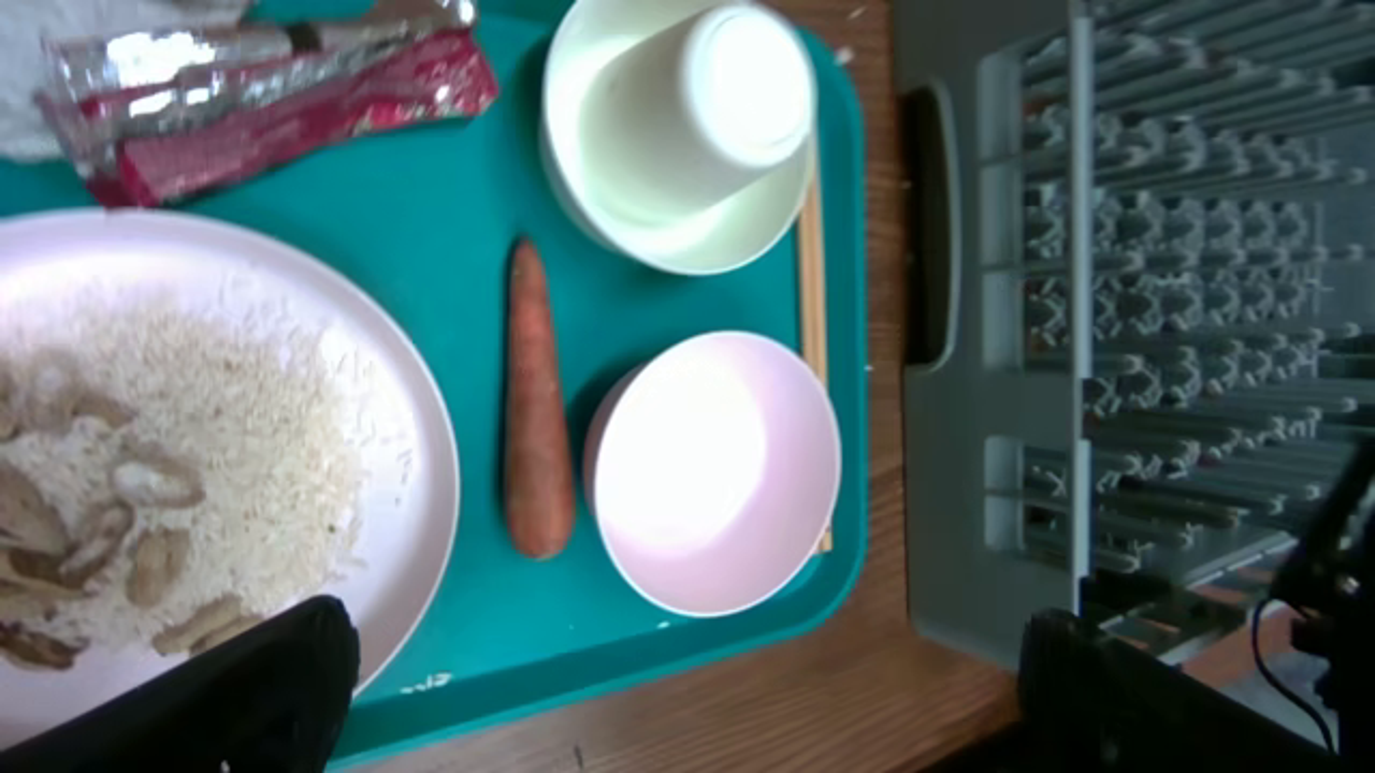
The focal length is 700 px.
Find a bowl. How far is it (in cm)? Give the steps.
Pixel: (714, 439)
Opposite edges: (603, 531), (833, 416)
Span in the image = sqrt((833 - 603)^2 + (531 - 416)^2) = 257 px
Actual span: about 11.4 cm
Depth = focal length * actual span / span in the image = 700 * 11.4 / 257 = 31.1 cm
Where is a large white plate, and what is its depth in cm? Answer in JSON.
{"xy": [74, 248], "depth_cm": 21.1}
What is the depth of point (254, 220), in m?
0.24
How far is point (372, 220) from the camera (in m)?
0.26
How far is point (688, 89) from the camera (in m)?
0.23
